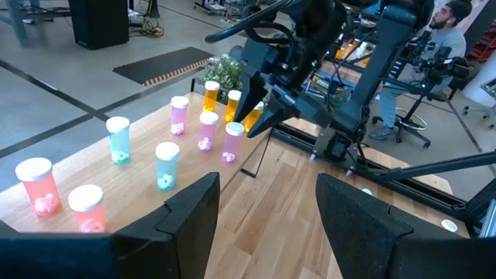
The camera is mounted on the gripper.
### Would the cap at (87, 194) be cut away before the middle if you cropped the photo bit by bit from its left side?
Yes

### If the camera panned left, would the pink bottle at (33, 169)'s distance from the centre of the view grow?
No

